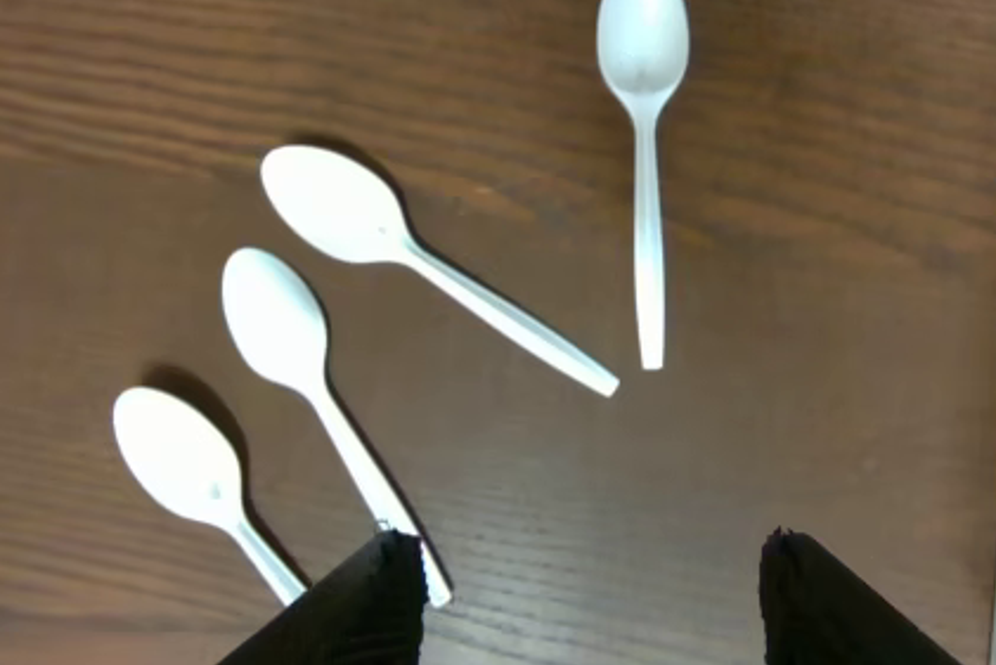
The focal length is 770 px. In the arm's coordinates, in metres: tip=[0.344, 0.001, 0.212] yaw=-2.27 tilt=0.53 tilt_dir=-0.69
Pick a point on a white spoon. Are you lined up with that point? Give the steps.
White spoon: pixel (176, 446)
Where the gripper would land: (583, 423)
Error right in the picture ≈ -0.165 m
Error up in the picture ≈ -0.011 m
Picture right, in the arm's axes = (cos(yaw), sin(yaw)) = (cos(-2.27), sin(-2.27)) = (-0.644, -0.765)
Picture up, in the arm's axes = (-sin(yaw), cos(yaw)) = (0.765, -0.644)
Move = error right * picture right + error up * picture up = -0.165 * (-0.644, -0.765) + (-0.011) * (0.765, -0.644) = (0.098, 0.133) m
Goal = tip + move = (0.344, 0.001) + (0.098, 0.133) = (0.442, 0.134) m
Distance to move = sqrt(0.098^2 + 0.133^2) = 0.165 m
Lined up (within 0.02 m)? 0.165 >= 0.02, so no
